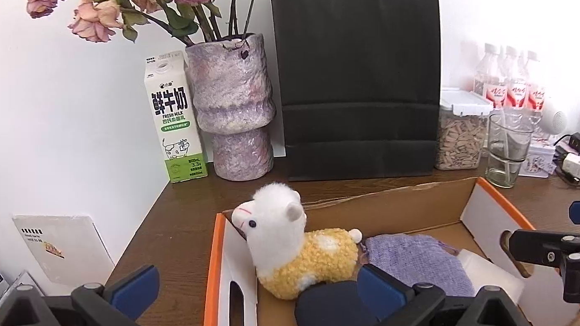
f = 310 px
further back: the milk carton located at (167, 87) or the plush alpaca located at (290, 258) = the milk carton
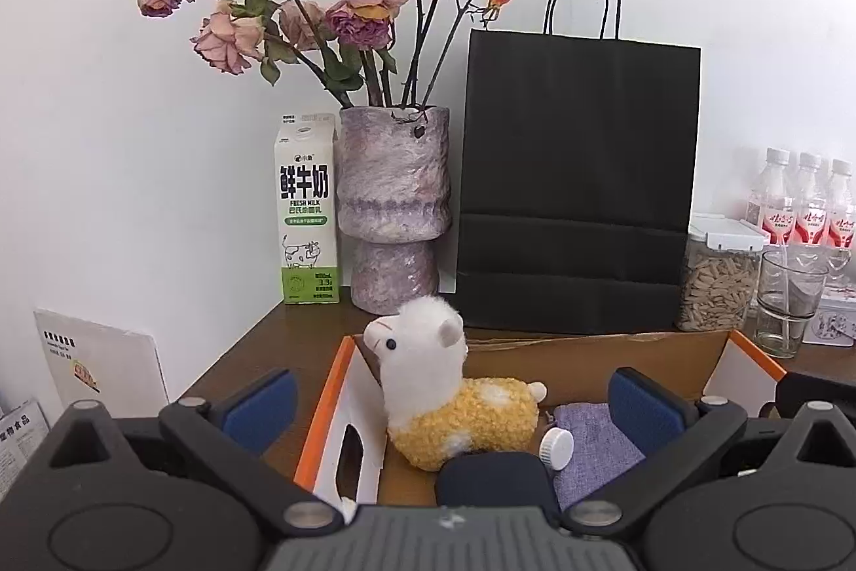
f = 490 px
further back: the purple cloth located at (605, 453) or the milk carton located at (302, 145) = the milk carton
